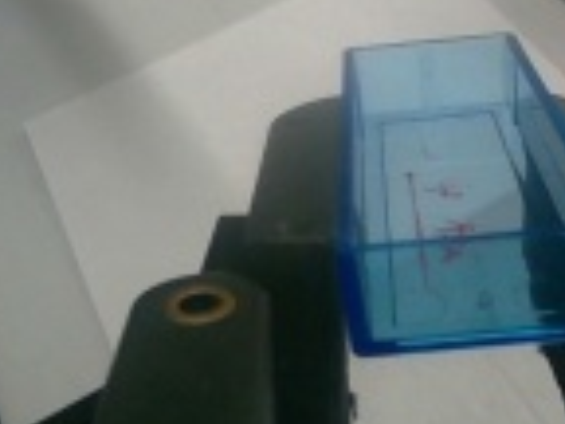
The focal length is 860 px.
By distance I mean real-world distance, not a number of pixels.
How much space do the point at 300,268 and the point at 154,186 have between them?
0.179m

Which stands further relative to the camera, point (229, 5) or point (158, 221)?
point (229, 5)

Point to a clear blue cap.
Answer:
(480,194)

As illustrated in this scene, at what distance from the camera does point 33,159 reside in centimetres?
26.8

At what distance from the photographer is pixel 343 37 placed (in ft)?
0.883

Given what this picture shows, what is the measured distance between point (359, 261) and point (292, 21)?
0.694 ft

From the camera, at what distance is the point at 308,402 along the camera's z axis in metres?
0.081

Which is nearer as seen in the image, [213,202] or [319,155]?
[319,155]

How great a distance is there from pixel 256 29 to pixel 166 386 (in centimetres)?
22.6

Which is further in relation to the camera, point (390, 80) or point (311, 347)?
point (390, 80)

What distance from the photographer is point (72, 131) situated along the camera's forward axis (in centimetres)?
27.1

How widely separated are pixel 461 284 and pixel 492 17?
20.3 centimetres

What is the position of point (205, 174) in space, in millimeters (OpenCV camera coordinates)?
(-22, -11, 251)

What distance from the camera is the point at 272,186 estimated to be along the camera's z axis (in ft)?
0.289

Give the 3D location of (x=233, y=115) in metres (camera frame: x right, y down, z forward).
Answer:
(-0.014, -0.030, 0.261)

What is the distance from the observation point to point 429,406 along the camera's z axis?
20.2 cm

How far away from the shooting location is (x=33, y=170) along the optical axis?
0.265 metres

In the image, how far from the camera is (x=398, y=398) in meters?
0.205
